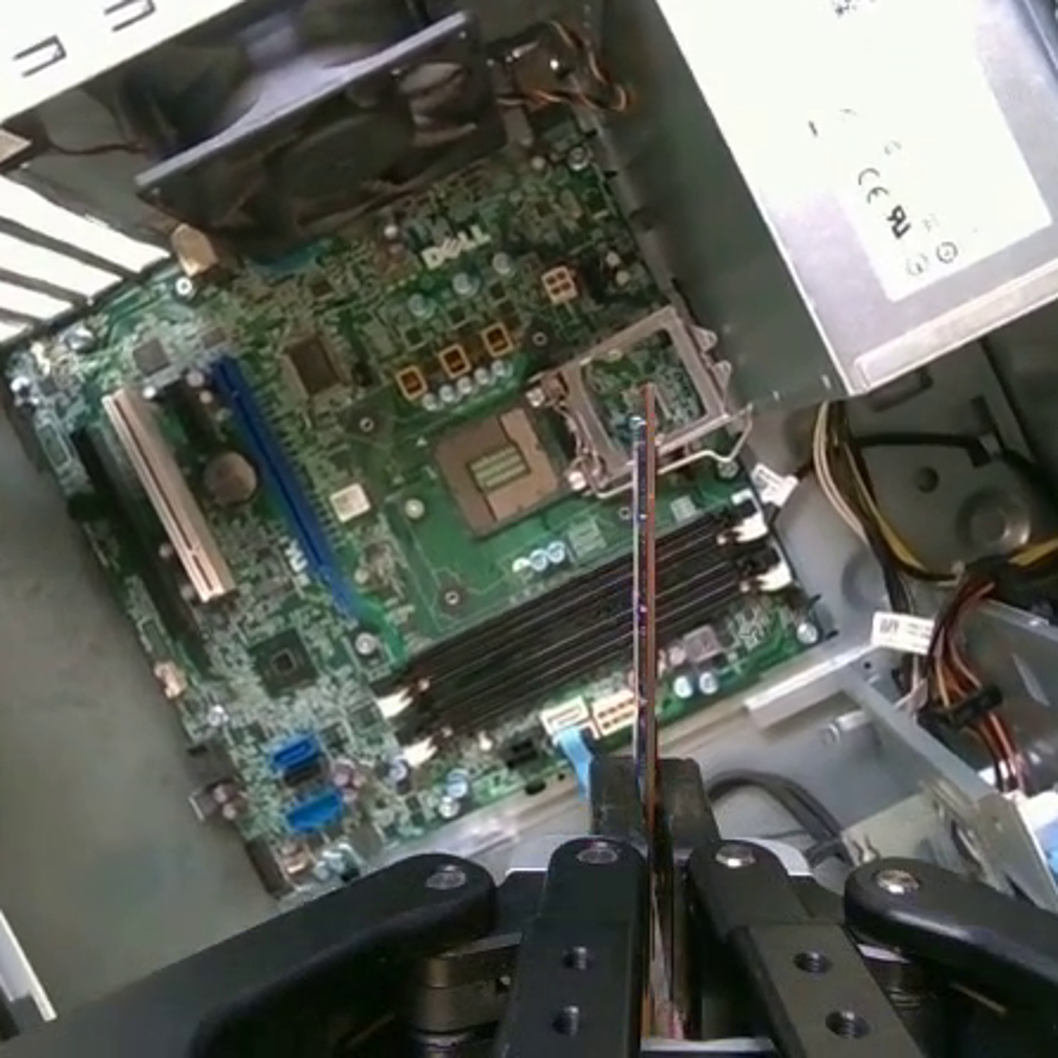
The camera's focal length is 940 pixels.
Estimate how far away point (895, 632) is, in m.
0.344
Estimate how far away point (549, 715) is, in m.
0.364
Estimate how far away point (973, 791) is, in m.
0.238
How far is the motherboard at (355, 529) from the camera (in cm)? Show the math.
True size ~ 24.8 cm
Edges: (136, 628), (718, 366)
Size in the image = sqrt((718 - 136)**2 + (628 - 366)**2) = 638 px
Depth = focal length * true size / size in the image = 940 * 24.8 / 638 = 36.5 cm
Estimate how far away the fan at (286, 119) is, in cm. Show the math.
True size ~ 8.9 cm
Edges: (139, 193), (474, 26)
Size in the image = sqrt((474 - 139)**2 + (193 - 26)**2) = 374 px
Depth = focal length * true size / size in the image = 940 * 8.9 / 374 = 22.4 cm
